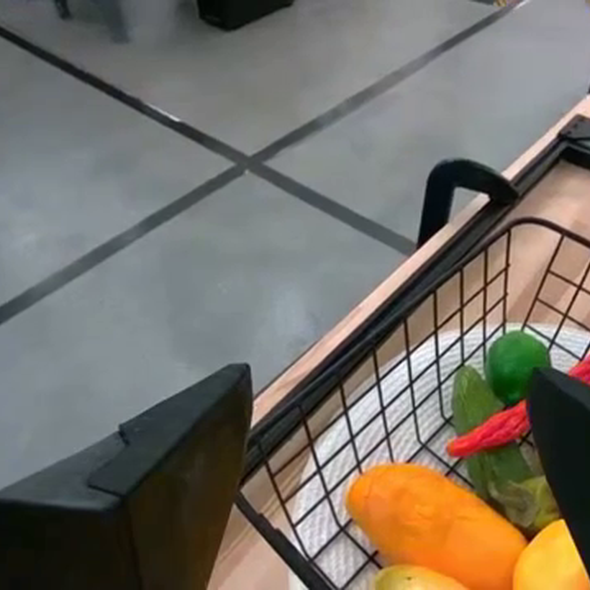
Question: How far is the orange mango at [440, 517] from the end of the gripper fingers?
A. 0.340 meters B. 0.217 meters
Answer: B

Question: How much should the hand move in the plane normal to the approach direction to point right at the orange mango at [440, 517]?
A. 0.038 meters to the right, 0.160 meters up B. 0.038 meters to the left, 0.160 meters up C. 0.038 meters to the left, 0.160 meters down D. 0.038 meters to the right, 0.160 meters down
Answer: D

